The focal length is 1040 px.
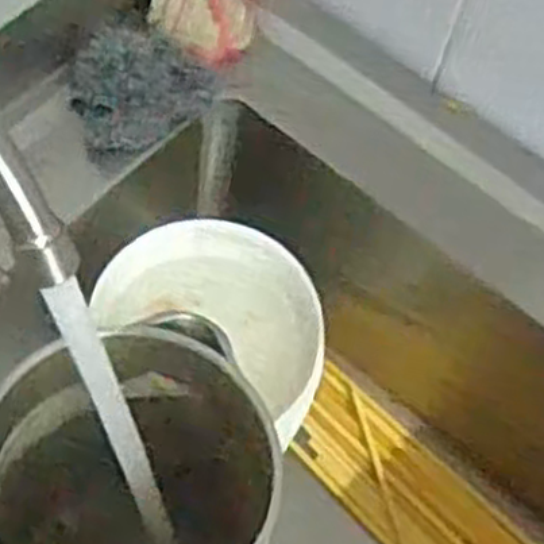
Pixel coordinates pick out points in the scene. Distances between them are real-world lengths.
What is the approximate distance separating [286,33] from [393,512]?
37.0cm

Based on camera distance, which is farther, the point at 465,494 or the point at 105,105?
the point at 465,494

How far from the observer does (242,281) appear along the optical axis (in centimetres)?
69.2

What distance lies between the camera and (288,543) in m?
0.80

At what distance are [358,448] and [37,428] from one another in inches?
14.85

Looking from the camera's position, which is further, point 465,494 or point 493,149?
point 465,494

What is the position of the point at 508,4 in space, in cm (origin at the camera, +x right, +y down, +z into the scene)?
(15.7, -17.8, 69.5)

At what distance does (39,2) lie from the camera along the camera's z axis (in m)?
0.63

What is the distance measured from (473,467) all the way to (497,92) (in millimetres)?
300

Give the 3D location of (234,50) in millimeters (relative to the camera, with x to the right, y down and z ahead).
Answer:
(-26, -153, 712)

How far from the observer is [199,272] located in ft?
2.27

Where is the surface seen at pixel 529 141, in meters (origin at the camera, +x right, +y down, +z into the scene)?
(0.177, -0.091, 0.725)

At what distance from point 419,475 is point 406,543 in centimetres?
5.4

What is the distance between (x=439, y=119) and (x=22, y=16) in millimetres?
297

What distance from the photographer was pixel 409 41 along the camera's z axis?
71.7cm

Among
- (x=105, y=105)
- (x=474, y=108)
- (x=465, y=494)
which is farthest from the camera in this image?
(x=465, y=494)

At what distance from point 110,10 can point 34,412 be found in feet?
1.00

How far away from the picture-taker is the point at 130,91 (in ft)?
2.16

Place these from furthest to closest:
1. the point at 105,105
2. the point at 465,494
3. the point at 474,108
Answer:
the point at 465,494
the point at 474,108
the point at 105,105

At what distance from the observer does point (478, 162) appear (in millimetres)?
726

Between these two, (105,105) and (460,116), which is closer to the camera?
(105,105)

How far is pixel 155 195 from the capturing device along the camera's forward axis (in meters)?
0.88

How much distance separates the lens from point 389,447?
2.716 feet
